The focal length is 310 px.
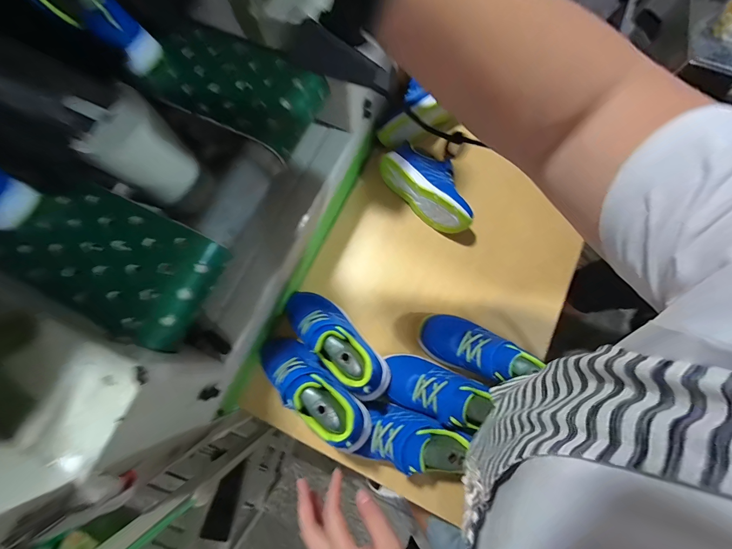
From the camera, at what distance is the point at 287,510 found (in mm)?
1217

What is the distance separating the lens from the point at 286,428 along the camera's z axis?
545 millimetres

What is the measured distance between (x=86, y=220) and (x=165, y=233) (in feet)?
0.351

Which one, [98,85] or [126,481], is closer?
[126,481]

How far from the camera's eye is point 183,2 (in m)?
0.426

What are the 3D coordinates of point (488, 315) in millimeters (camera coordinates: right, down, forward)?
(240, 81, 603)

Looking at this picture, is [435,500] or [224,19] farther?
[435,500]

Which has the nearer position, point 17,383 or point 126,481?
point 17,383

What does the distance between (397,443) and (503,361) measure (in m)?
0.206

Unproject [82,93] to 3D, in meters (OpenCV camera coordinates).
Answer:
(-0.332, -0.212, 0.364)

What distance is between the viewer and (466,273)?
61.5 cm

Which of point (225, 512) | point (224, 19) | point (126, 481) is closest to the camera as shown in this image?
point (126, 481)

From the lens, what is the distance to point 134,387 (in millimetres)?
288

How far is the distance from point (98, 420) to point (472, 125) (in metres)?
0.415

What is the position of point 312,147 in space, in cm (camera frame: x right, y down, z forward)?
(-9.4, -22.5, 55.0)

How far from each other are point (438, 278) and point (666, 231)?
0.443 m

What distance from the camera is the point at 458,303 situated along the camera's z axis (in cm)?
60.9

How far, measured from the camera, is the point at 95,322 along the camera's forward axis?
0.348 m

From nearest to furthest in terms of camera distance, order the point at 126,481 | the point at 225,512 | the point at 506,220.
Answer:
1. the point at 126,481
2. the point at 506,220
3. the point at 225,512

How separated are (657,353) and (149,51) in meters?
0.634

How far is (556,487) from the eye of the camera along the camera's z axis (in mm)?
200

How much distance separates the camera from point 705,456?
5.64 inches

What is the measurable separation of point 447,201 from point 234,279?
15.16 inches
